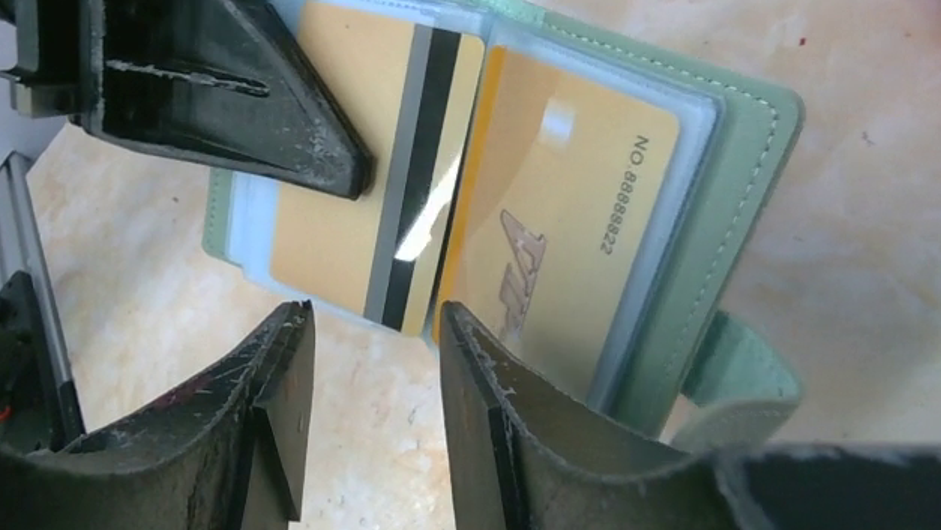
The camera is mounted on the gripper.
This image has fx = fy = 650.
**If the end effector travels 7 cm straight along where it's pointed, does it stop short of the gold card @ (574, 143)? True or false?**
False

**The card holder @ (737, 113) within 3.6 cm of the fingers' ends? True or false?**
False

**how much to nudge the hand left or right for the gold card @ (574, 143)
Give it in cm. Answer in a sentence.**
That's 4.5 cm right.

